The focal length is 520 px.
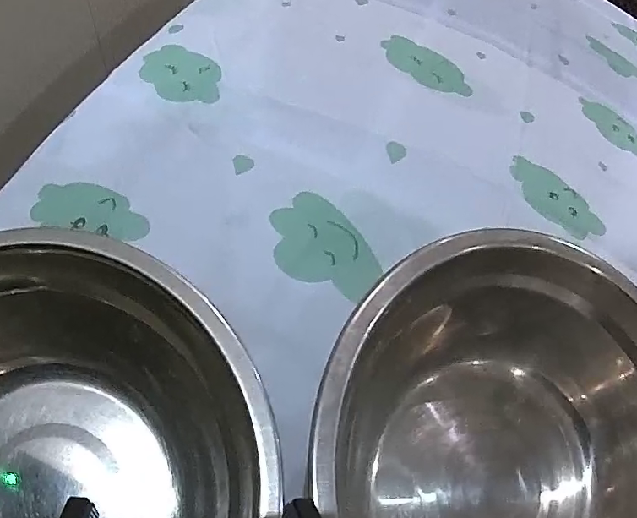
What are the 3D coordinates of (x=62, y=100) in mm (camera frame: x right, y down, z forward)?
(-324, -230, 619)

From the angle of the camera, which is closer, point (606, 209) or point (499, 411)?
point (499, 411)

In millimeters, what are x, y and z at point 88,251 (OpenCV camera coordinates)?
(-75, -4, 159)

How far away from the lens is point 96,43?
2.108 feet

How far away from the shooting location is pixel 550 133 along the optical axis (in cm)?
32.3

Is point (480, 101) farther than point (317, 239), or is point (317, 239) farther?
point (480, 101)

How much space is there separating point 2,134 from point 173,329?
1.701 ft

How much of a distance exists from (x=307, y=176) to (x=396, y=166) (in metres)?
0.050

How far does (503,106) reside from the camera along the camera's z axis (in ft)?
1.076

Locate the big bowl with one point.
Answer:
[36,488]

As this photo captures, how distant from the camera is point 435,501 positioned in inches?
7.53

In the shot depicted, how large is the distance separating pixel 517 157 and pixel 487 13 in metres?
0.186

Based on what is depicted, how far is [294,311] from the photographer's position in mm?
228

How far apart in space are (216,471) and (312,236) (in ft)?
0.418

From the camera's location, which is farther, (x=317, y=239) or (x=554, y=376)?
(x=317, y=239)

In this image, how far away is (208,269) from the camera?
233 millimetres

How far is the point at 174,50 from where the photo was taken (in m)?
0.319

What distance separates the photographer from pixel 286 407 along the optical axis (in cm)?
20.4
